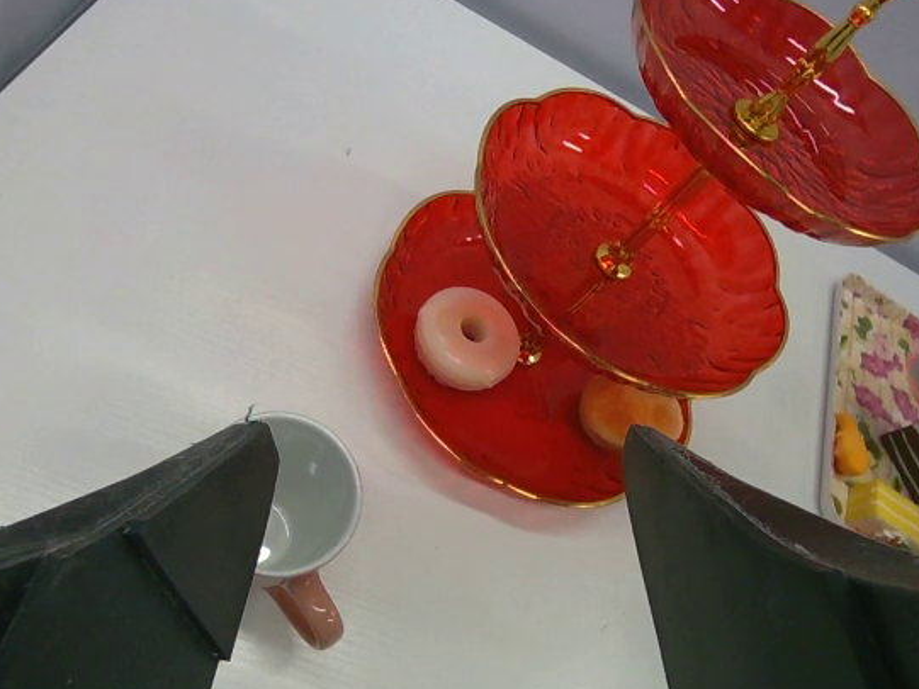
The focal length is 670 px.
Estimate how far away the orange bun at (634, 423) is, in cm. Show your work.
Real span ~ 7.8 cm
Endpoints: (578, 408), (689, 438)
Span in the image = sqrt((689 - 578)**2 + (438 - 408)**2) = 115 px
Depth = focal length * real span / span in the image = 670 * 7.8 / 115 = 45.4 cm
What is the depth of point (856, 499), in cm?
52.0
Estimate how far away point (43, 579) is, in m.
0.068
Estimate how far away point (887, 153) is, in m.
0.288
